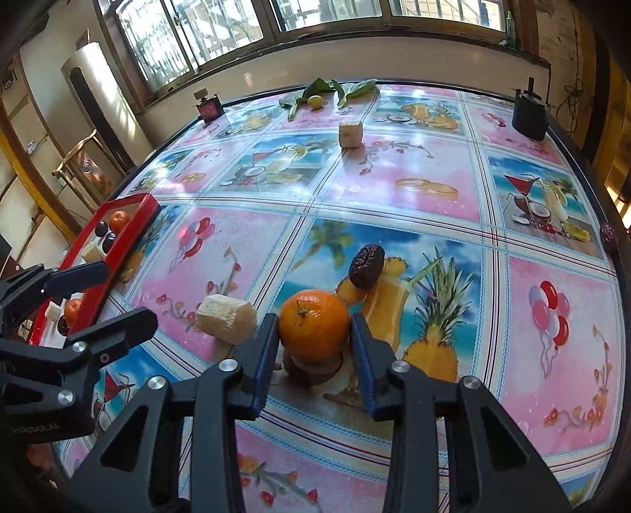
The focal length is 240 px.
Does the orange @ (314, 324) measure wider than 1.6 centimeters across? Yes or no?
Yes.
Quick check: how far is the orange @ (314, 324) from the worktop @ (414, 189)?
Roughly 13.9 centimeters.
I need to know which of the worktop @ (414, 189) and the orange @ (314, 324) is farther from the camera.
The worktop.
